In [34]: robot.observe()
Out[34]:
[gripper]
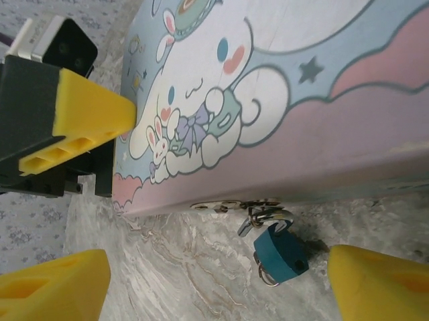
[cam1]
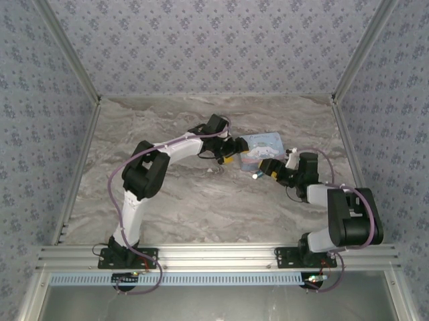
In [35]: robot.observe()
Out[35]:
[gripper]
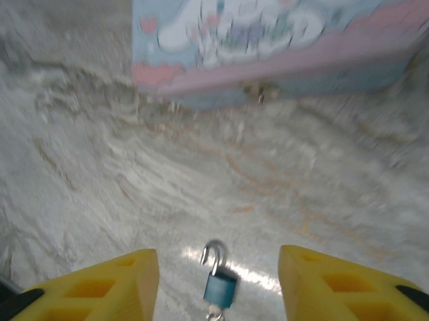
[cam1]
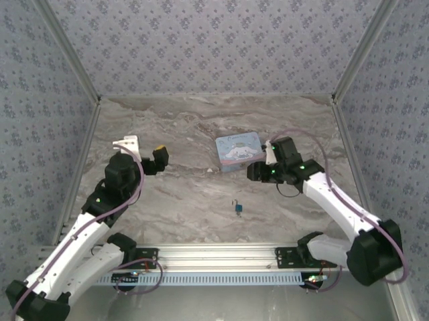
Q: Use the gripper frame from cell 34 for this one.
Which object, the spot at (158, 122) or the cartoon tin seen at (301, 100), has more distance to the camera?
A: the spot at (158, 122)
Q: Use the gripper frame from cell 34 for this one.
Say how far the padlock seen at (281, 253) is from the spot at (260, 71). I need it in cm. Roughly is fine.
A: about 9 centimeters
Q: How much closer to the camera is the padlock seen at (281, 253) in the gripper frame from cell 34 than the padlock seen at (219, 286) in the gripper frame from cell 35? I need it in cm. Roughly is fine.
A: 10 centimeters
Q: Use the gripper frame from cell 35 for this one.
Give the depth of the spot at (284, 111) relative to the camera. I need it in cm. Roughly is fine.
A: about 21 centimeters
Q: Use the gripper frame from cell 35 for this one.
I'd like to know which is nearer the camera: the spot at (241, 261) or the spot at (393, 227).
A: the spot at (393, 227)
